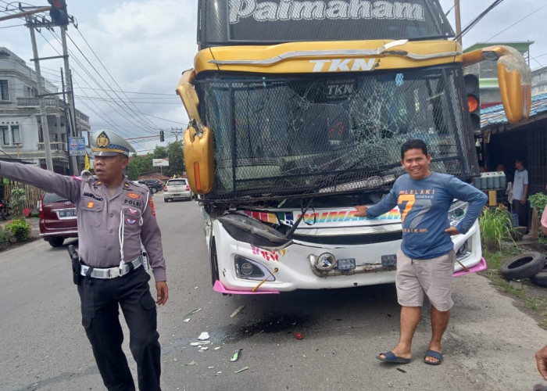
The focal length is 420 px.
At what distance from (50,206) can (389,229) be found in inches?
354

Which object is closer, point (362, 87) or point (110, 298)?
point (110, 298)

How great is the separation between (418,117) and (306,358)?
8.31 ft

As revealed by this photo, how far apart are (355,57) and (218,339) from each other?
2.98 metres

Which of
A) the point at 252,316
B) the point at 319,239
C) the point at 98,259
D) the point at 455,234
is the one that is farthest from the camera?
the point at 252,316

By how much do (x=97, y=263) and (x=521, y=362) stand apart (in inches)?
126

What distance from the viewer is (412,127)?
421cm

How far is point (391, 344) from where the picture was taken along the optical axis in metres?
3.72

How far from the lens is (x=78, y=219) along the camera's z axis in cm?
269

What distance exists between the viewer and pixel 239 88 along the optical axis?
13.1 feet

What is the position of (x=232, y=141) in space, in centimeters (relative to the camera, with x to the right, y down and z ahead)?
(-39, -51, 400)

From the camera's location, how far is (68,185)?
261cm

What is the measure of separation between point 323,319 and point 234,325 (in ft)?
3.06

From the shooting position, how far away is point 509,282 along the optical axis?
216 inches

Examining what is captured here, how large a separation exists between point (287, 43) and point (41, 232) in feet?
29.3

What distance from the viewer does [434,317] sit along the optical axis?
3348 millimetres

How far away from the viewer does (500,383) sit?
2963 mm

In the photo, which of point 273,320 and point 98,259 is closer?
point 98,259

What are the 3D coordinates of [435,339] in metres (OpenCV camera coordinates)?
(1.29, 1.15, 3.36)

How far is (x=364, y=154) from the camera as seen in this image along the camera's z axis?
4.12 m

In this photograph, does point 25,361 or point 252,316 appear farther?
point 252,316

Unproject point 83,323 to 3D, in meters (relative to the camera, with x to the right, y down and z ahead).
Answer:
(-1.20, 0.81, 2.67)

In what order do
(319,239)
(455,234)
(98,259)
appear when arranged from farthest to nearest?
1. (319,239)
2. (455,234)
3. (98,259)
